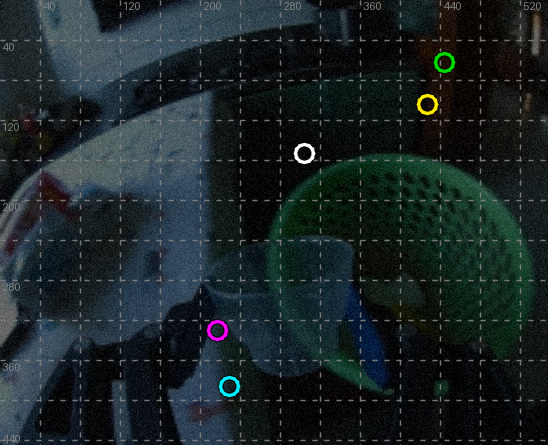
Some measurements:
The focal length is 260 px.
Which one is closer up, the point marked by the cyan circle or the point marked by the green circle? point marked by the cyan circle
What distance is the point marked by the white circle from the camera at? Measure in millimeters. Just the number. 872
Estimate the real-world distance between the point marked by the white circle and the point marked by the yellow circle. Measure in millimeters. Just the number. 531
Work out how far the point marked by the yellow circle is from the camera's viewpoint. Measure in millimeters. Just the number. 789
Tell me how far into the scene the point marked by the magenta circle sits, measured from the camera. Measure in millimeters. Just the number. 170
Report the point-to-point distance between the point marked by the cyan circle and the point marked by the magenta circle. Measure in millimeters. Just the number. 43
